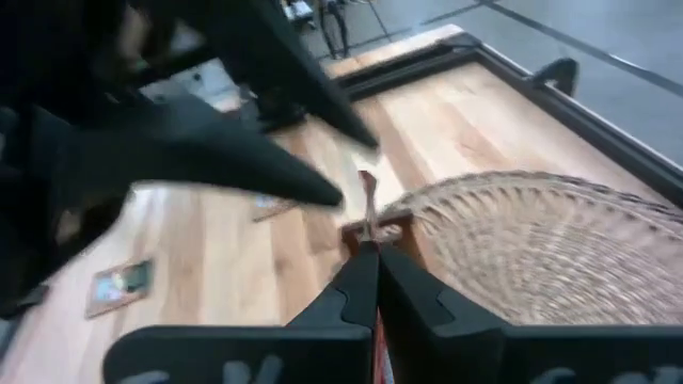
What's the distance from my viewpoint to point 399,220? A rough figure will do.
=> Approximately 31 cm
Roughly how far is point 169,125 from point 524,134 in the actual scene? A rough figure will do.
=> Approximately 45 cm
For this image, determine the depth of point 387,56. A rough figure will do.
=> Approximately 67 cm
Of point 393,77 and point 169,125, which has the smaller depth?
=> Point 169,125
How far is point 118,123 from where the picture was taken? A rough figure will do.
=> Approximately 10 cm
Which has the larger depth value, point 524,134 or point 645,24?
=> Point 645,24
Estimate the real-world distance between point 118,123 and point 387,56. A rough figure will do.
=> Approximately 64 cm
